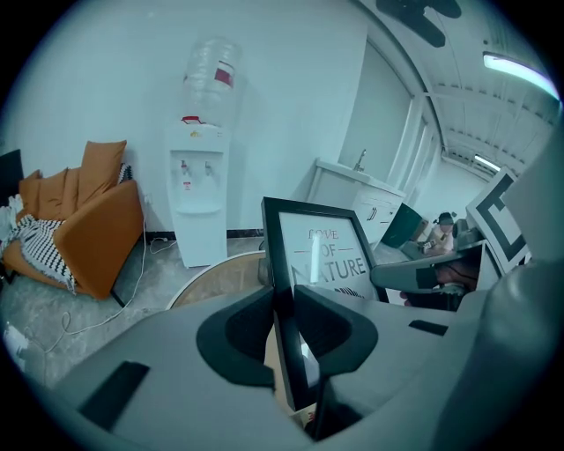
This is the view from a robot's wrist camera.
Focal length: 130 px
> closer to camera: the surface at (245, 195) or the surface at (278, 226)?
the surface at (278, 226)
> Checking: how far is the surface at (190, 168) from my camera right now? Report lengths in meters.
about 0.519 m
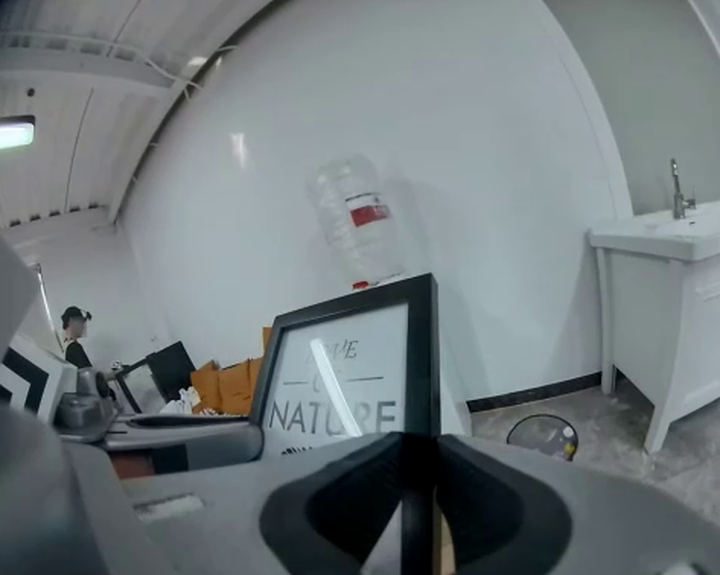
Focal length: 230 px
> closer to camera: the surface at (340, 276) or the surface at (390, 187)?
the surface at (390, 187)
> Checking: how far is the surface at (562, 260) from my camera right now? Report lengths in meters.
about 0.733 m
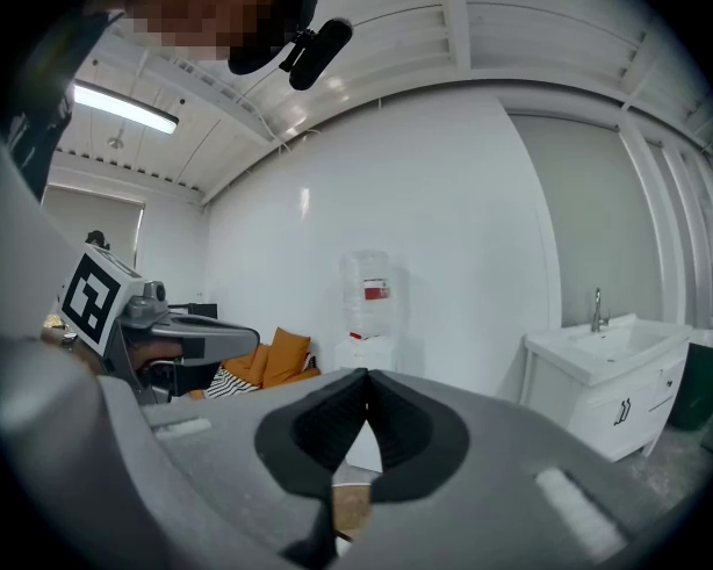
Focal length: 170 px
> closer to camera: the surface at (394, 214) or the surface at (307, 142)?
the surface at (394, 214)
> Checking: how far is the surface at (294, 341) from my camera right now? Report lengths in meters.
about 1.290 m
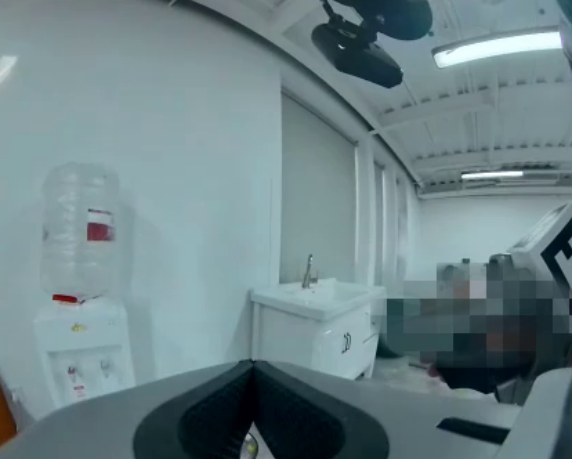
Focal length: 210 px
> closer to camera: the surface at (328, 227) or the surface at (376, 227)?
the surface at (328, 227)
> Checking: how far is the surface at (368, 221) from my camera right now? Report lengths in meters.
about 2.724 m
